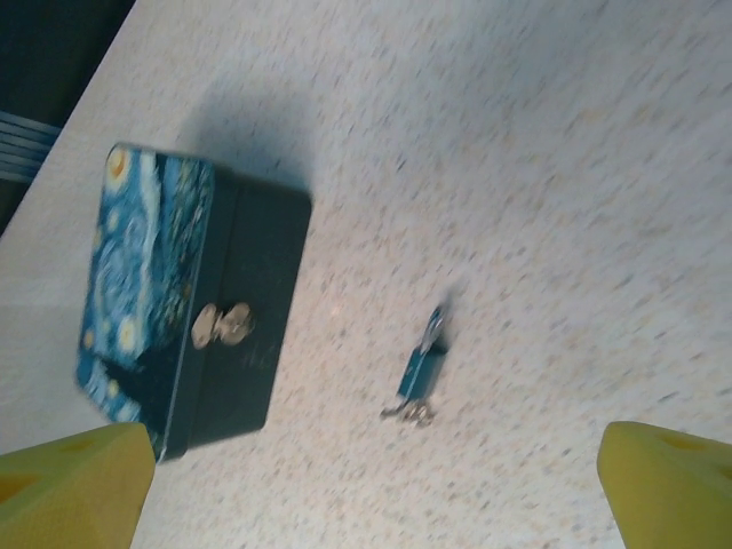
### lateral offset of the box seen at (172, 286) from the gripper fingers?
109 mm left

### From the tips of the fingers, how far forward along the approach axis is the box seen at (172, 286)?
~148 mm

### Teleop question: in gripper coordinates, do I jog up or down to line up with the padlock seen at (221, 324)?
down

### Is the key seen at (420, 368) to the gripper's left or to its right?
right

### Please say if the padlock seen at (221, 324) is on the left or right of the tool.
left

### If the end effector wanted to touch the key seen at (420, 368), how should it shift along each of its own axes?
23 mm right; 59 mm down; 103 mm forward

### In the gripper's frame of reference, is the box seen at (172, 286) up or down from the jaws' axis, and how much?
39 mm down

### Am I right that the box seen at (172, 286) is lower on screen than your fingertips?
no

